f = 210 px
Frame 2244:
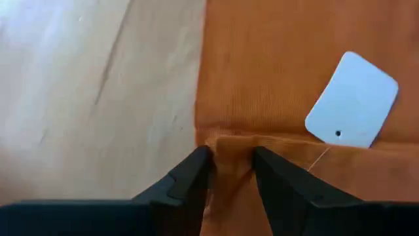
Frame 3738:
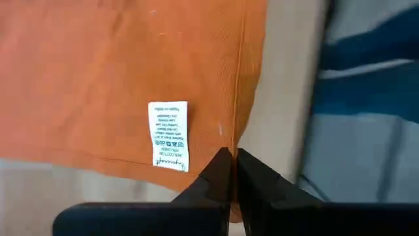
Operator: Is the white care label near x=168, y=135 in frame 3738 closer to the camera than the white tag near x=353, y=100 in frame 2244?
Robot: Nope.
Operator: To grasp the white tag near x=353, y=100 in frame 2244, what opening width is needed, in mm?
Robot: 36
